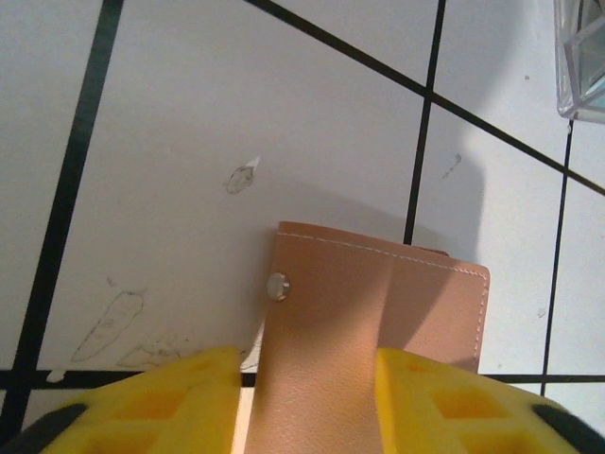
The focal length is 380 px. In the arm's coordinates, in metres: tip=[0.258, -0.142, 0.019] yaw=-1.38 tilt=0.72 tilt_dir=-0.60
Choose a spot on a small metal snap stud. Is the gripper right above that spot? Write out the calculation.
Small metal snap stud: pixel (277, 286)
Where the gripper would land: (306, 365)
Gap right in the picture ≈ -0.009 m
Gap up in the picture ≈ 0.021 m
Picture right, in the arm's axes = (cos(yaw), sin(yaw)) = (cos(-1.38), sin(-1.38)) = (0.190, -0.982)
Picture up, in the arm's axes = (-sin(yaw), cos(yaw)) = (0.982, 0.190)
Move = gap right × picture right + gap up × picture up = -0.009 × (0.190, -0.982) + 0.021 × (0.982, 0.190) = (0.019, 0.013) m
Target = tip + move = (0.258, -0.142) + (0.019, 0.013) = (0.277, -0.129) m
Distance to move = √(0.019² + 0.013²) = 0.023 m
Lined up (within 0.02 m)? 0.023 ≥ 0.02, so no
